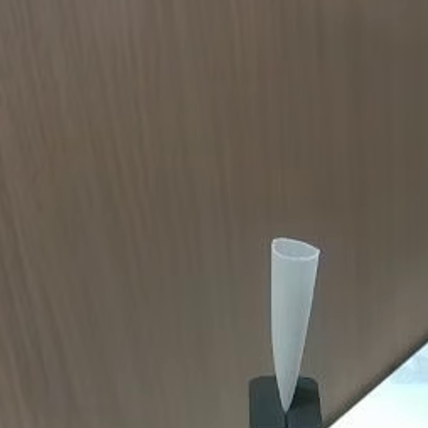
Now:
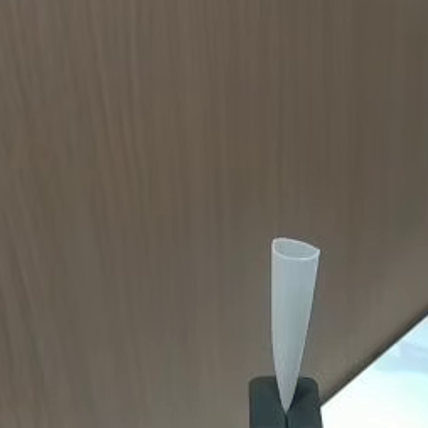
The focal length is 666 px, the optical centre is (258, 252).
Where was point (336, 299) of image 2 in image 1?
[347, 316]
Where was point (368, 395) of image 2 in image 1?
[383, 406]
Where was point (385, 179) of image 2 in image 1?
[390, 202]
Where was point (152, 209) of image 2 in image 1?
[167, 242]
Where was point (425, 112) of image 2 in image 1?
[427, 137]
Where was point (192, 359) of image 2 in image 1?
[211, 376]
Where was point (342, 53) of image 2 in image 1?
[341, 90]
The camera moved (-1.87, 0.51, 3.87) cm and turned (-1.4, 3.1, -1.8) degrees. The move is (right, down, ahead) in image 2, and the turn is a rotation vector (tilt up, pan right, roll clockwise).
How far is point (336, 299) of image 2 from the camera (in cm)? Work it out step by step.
Match in image 1: (347, 316)
Lens distortion: small
With the camera's turn undone = (347, 316) rotated by (1.4, -3.1, 1.8) degrees = (309, 301)
Parallax in x = 309 - 336 = -27 px
Pixels from centre = 309 - 258 = 51 px
Depth = (focal length * move right - pixels from centre * move ahead) / parallax = (666 * (-1.87) - 51 * 3.87) / (-27) = (-1245.42 - 197.37) / (-27) = -1442.79 / (-27) = 53.4 cm
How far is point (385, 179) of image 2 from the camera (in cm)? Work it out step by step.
Match in image 1: (390, 202)
Lens distortion: small
With the camera's turn undone = (390, 202) rotated by (1.4, -3.1, 1.8) degrees = (355, 190)
Parallax in x = 355 - 385 = -30 px
Pixels from centre = 355 - 258 = 97 px
Depth = (focal length * move right - pixels from centre * move ahead) / parallax = (666 * (-1.87) - 97 * 3.87) / (-30) = (-1245.42 - 375.39) / (-30) = -1620.81 / (-30) = 54.0 cm
